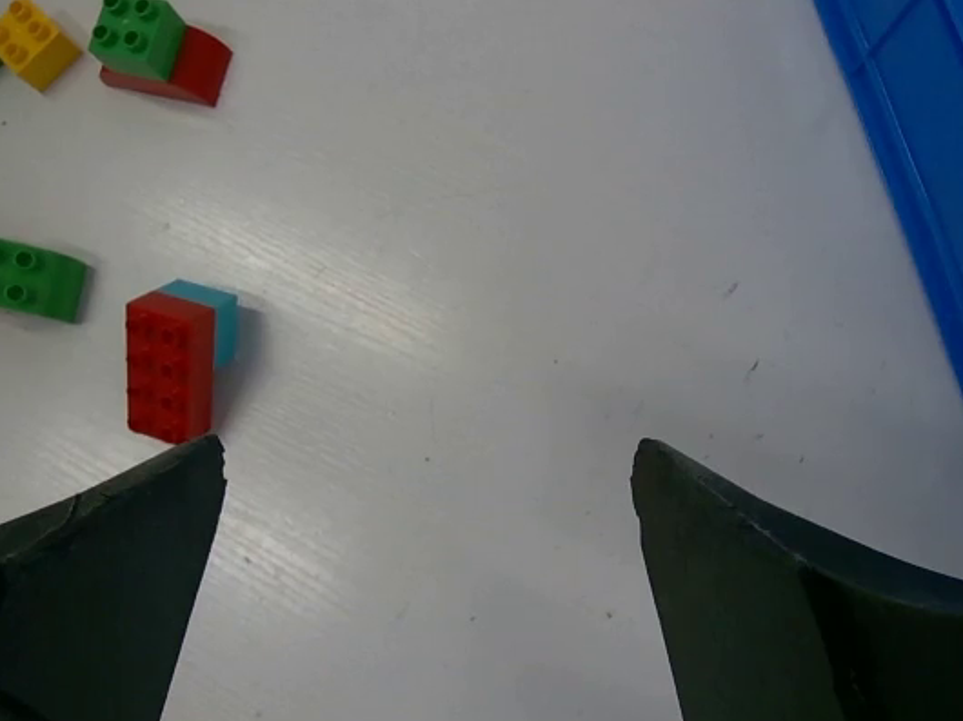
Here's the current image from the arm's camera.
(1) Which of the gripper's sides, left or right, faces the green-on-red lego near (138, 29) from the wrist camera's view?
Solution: left
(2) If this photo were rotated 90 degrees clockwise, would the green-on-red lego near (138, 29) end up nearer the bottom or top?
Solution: top
